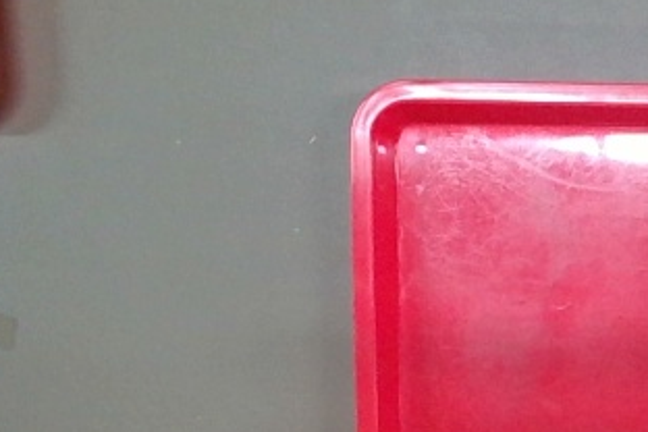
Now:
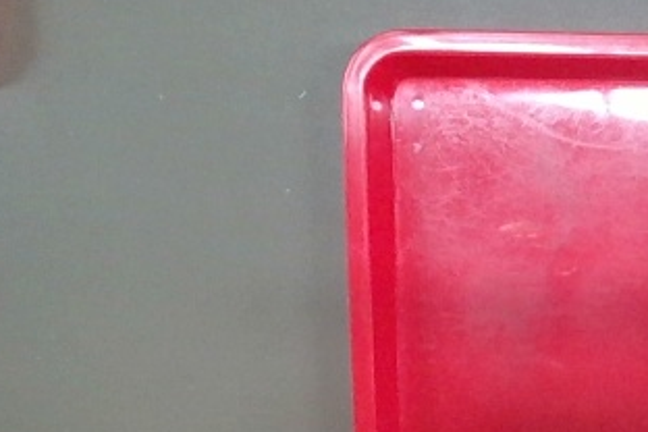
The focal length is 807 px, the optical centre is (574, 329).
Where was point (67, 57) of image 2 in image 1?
[91, 104]
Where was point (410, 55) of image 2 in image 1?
[413, 103]
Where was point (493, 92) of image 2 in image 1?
[492, 137]
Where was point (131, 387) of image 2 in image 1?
[143, 417]
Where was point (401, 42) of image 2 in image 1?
[406, 91]
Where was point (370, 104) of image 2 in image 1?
[376, 149]
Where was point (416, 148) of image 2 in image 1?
[419, 190]
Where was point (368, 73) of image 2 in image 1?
[374, 120]
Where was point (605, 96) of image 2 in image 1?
[598, 141]
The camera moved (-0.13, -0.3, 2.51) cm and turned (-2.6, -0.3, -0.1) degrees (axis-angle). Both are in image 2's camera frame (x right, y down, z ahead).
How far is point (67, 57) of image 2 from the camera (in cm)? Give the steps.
Match in image 1: (91, 104)
Lens distortion: too large to triangulate
Depth ≈ 49.3 cm
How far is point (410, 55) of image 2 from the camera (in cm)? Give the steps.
Match in image 1: (413, 103)
Lens distortion: small
Without the rotation = (413, 103) rotated by (2.6, 0.3, 0.1) degrees = (416, 63)
Disparity in y = 63 − 55 = 8 px, too small to triangulate
Depth ≈ 46.9 cm
